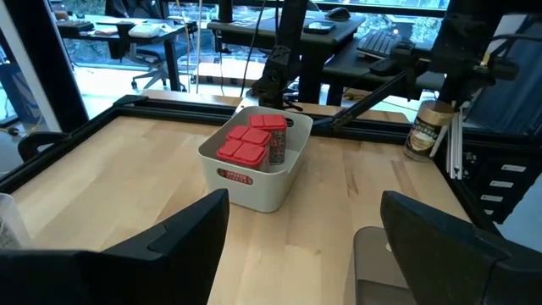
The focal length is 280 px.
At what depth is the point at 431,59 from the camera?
1.364ft

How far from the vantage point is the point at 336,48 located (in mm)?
920

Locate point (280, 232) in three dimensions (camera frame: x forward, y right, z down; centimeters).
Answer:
(38.4, 1.0, 10.8)

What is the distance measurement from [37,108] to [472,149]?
2.977 metres

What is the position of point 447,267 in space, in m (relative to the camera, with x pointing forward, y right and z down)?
(0.070, 0.045, 0.029)

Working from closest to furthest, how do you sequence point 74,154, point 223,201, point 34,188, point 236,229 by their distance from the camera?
point 223,201, point 236,229, point 34,188, point 74,154

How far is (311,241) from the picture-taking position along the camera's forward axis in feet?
1.226

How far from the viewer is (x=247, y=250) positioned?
0.356 meters

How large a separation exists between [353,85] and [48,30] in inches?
46.48

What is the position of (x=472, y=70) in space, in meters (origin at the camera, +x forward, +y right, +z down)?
(0.419, 0.308, -0.131)

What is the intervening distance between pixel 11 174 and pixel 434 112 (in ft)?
2.385

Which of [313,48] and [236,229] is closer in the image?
[236,229]

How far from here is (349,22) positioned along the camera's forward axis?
1124 mm

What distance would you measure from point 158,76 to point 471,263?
337.1cm

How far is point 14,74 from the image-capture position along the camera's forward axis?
7.106 ft

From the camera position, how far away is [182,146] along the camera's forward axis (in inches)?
21.81

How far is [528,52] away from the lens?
219.6 centimetres

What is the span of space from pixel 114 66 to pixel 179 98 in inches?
126.97

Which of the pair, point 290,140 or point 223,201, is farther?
point 290,140

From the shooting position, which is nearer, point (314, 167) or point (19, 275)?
point (19, 275)

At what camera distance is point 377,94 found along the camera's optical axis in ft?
1.847

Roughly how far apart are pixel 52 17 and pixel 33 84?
0.921ft

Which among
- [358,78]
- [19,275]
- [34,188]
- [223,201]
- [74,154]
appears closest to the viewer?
[19,275]
